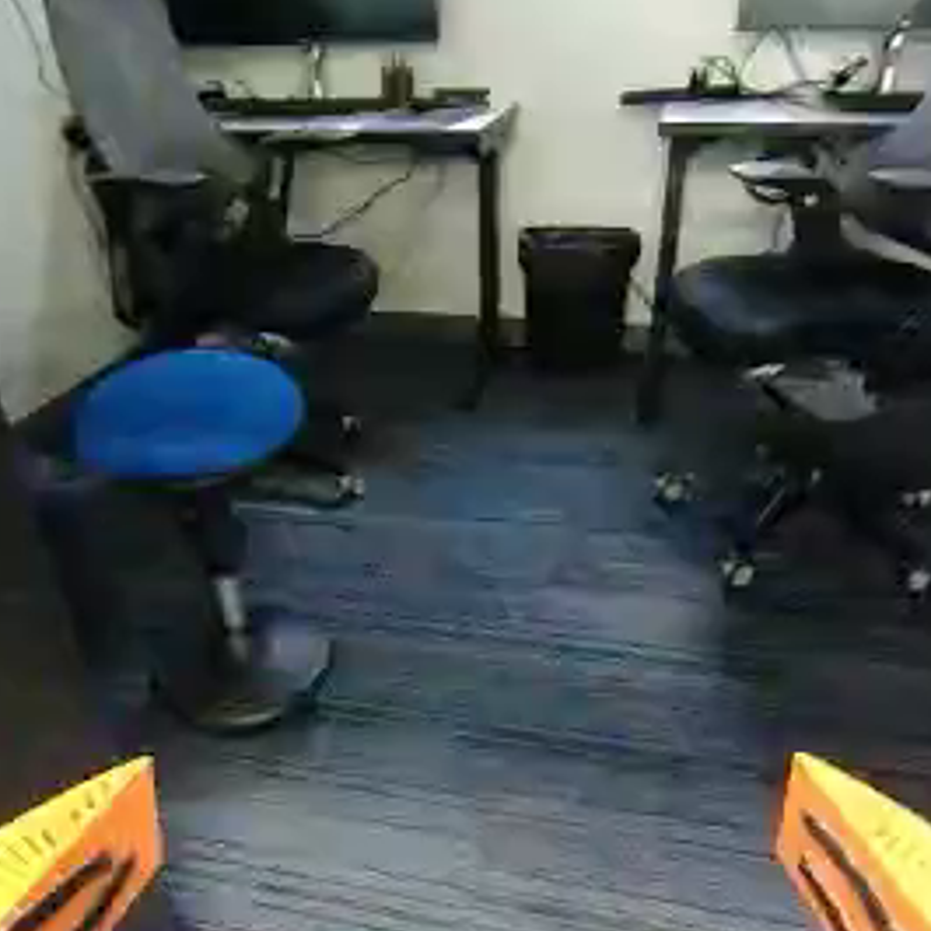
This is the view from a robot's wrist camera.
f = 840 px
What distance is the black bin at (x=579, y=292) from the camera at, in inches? 100.9 inches
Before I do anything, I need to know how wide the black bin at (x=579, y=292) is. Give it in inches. 11.9 inches
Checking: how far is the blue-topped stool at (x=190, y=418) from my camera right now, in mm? 1136 millimetres
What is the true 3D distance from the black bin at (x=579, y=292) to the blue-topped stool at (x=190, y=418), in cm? 174.9 centimetres
